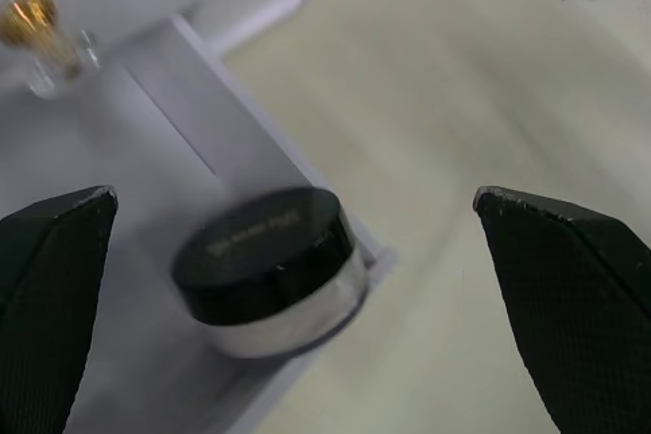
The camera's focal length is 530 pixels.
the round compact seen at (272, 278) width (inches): 2.0
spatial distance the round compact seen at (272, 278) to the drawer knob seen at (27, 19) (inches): 3.5
